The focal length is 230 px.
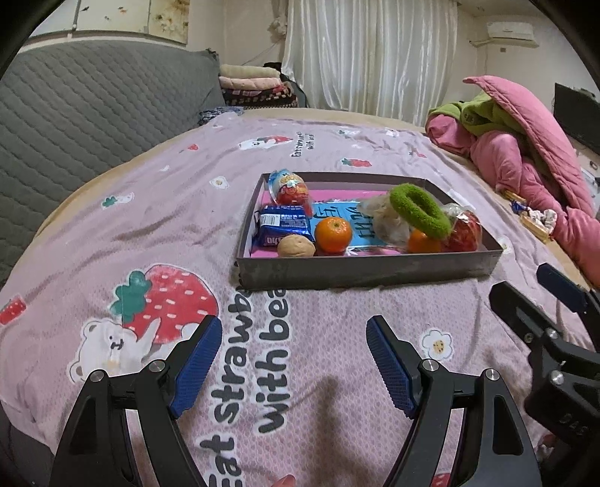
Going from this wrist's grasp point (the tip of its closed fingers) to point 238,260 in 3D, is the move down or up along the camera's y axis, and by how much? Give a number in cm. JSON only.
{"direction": "up", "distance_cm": 3.2}

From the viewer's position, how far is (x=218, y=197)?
13.50 inches

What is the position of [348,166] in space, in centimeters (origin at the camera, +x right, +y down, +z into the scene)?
(11.6, -20.0, 47.8)

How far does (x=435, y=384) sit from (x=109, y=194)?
57.2cm

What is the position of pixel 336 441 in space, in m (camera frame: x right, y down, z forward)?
(0.025, 0.115, 0.109)

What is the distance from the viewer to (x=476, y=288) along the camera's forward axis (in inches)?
7.79

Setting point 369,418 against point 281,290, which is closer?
point 369,418

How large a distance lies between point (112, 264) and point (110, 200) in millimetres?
238

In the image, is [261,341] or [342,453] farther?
[261,341]

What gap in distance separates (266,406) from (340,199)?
11.88 inches

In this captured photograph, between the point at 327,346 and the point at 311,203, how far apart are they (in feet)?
0.607

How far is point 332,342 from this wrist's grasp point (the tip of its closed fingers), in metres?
0.057

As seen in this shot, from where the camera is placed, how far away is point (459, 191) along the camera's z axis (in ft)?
1.369

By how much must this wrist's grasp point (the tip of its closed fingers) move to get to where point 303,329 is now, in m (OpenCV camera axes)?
(0.006, 0.023, 0.047)

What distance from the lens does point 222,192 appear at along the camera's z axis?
354mm

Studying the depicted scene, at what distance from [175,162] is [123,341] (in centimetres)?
48.6

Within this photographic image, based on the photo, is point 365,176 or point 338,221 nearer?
point 338,221

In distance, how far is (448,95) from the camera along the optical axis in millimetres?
1989

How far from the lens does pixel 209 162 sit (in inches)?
18.16

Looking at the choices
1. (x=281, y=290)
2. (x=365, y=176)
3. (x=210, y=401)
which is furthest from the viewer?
(x=365, y=176)

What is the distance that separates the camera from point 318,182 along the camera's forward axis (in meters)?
0.373

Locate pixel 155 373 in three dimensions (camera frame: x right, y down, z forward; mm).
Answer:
(-51, 42, 64)

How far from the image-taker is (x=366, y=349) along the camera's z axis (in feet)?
0.535

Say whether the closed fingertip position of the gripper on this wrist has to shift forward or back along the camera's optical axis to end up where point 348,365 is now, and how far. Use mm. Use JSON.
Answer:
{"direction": "forward", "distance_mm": 23}

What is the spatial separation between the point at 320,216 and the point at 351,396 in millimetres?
228

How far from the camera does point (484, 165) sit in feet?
1.780

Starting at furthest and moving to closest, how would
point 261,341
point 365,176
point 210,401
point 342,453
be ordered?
point 365,176, point 261,341, point 210,401, point 342,453
